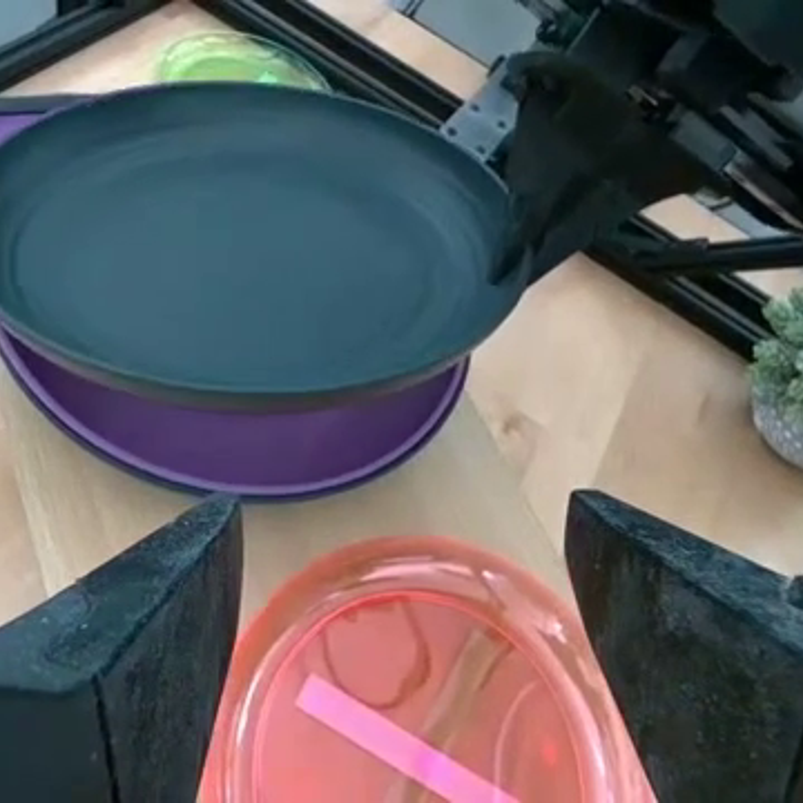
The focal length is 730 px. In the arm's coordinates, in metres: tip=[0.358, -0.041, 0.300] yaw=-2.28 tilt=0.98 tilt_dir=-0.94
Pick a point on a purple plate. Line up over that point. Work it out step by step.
Purple plate: pixel (228, 436)
Spot straight below the gripper: (165, 782)
Error right in the picture ≈ -0.011 m (measured parallel to the ground, though from here the point appears right of the landing spot)
Error up in the picture ≈ 0.094 m
Picture right, in the arm's axes = (cos(yaw), sin(yaw)) = (cos(-2.28), sin(-2.28)) = (-0.651, -0.759)
Picture up, in the arm's axes = (-sin(yaw), cos(yaw)) = (0.759, -0.651)
Move = error right × picture right + error up × picture up = -0.011 × (-0.651, -0.759) + 0.094 × (0.759, -0.651) = (0.079, -0.053) m
New position = tip + move = (0.358, -0.041) + (0.079, -0.053) = (0.437, -0.094) m
Distance to move = √(0.079² + (-0.053)²) = 0.095 m
Lined up before the move (within 0.02 m)? 0.095 ≥ 0.02, so no
